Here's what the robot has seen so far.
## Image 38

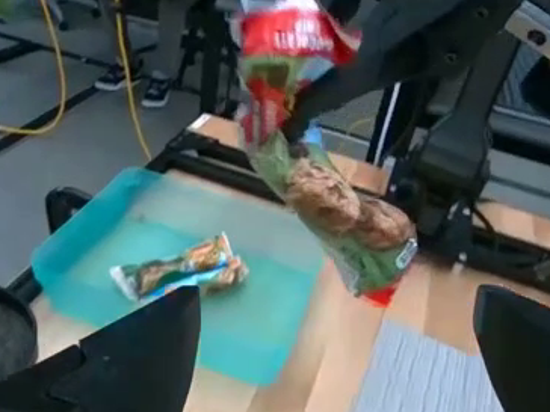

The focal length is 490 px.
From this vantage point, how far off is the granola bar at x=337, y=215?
Estimated at 0.16 metres.
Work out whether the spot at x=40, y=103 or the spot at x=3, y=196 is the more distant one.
The spot at x=40, y=103, I'd say.
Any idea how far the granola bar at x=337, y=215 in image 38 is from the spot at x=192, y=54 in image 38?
It's about 3.00 metres.
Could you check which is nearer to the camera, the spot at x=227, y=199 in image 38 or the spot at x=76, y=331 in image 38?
Looks like the spot at x=76, y=331 in image 38.
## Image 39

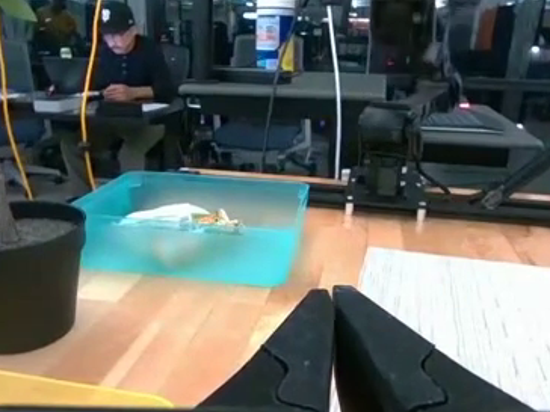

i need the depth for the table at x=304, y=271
Looks like 0.56 metres.
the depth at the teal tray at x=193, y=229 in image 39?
Depth: 0.51 metres.
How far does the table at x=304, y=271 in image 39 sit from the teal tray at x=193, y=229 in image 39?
~0.14 metres
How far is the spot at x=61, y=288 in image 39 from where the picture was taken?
The spot at x=61, y=288 in image 39 sits about 0.40 metres away.
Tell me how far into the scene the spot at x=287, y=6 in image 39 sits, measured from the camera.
About 1.33 metres.
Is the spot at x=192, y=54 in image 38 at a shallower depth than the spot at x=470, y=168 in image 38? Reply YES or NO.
NO.
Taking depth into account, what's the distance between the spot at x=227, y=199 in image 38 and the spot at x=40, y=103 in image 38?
Around 2.35 metres.
